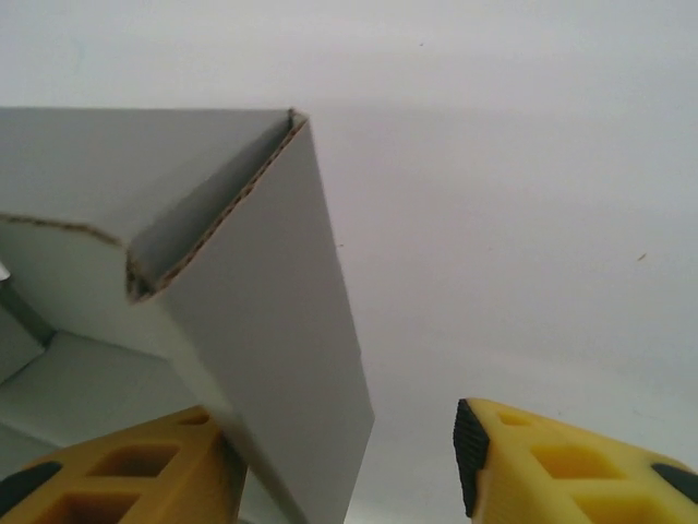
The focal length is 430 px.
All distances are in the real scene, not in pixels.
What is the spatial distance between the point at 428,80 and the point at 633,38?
14.8 cm

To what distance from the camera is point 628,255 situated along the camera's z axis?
242 mm

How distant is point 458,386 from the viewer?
0.230 meters

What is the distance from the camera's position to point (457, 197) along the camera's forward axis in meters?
0.278

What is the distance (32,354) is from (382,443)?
166 mm

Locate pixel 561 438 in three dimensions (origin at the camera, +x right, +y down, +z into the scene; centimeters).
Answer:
(3.6, 3.0, 7.2)

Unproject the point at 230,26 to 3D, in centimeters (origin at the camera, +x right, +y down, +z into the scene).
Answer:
(-11.3, -21.9, 39.4)

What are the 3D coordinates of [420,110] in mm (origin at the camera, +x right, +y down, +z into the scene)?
(51, -111, 312)

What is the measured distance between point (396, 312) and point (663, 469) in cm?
19.3

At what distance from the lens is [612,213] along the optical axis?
254mm

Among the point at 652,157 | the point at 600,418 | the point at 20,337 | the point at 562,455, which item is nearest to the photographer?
the point at 562,455

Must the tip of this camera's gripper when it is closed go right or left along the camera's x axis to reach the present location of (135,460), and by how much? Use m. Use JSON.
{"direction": "left", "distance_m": 0.038}

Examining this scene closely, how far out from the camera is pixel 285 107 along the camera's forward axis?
338 mm

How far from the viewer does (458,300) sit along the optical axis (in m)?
0.250

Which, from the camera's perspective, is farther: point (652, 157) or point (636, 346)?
point (652, 157)

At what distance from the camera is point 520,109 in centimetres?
29.7

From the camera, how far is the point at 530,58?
0.314 m

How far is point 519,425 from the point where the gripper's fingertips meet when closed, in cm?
3.5

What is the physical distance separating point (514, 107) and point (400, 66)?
9.5 cm

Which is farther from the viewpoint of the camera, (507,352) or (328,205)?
(328,205)

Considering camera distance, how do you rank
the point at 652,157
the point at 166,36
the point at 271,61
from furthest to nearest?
1. the point at 166,36
2. the point at 271,61
3. the point at 652,157

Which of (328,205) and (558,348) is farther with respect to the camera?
(328,205)

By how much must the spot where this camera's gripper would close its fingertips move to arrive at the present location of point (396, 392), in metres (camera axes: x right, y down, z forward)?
(0.024, 0.037, 0.142)

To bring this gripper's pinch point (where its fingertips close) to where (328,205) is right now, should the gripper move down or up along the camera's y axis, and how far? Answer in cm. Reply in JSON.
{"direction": "up", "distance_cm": 7.4}

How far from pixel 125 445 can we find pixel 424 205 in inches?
9.27

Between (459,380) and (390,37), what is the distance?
0.277 m

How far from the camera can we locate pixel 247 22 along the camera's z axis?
0.392 m
